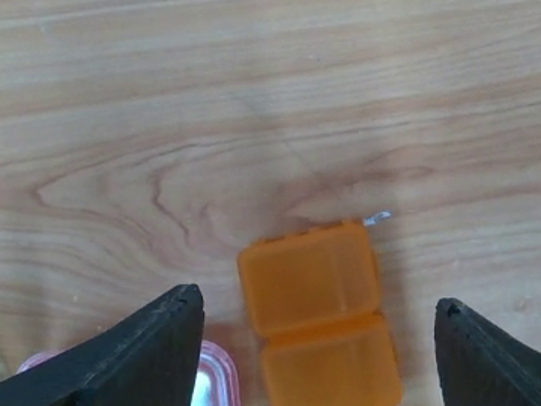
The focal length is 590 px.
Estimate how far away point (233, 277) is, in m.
0.189
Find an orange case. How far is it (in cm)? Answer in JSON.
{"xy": [310, 283], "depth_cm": 16.5}
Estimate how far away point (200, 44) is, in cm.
19.0
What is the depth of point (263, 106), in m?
0.189
